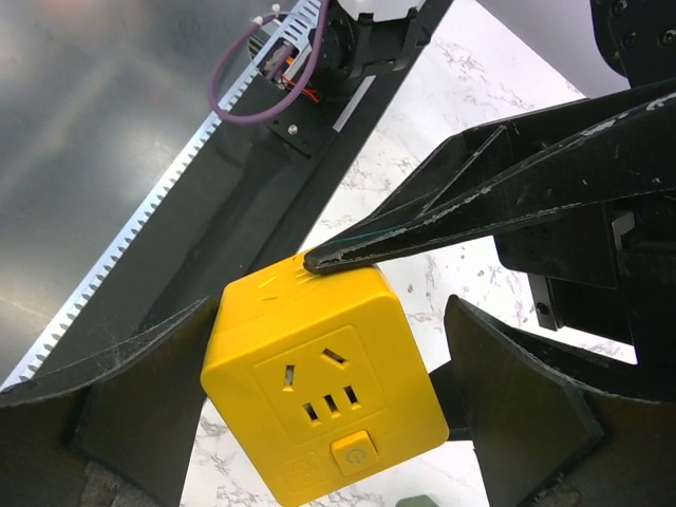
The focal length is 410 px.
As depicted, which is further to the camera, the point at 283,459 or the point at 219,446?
the point at 219,446

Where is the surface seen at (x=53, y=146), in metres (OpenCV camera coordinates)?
(-0.279, -0.107, 0.403)

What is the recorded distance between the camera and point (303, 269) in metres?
0.141

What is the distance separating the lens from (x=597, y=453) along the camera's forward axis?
0.063 metres

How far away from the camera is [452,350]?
5.61 inches

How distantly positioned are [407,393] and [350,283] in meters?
0.036

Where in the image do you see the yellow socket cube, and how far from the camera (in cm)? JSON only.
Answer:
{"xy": [317, 401], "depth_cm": 11.7}

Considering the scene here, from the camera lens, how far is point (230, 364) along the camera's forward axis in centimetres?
11.0

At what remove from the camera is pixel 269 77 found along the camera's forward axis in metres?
0.478

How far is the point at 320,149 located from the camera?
48.7 cm

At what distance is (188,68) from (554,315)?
445 millimetres

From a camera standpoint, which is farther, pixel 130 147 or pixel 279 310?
pixel 130 147

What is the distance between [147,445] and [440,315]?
0.450 m

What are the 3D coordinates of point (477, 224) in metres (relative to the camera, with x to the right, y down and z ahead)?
(0.039, -0.008, 0.112)

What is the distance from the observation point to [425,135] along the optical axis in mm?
536

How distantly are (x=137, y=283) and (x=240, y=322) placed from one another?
0.328 meters

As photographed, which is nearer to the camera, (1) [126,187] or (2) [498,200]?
(2) [498,200]

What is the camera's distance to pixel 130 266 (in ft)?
1.339
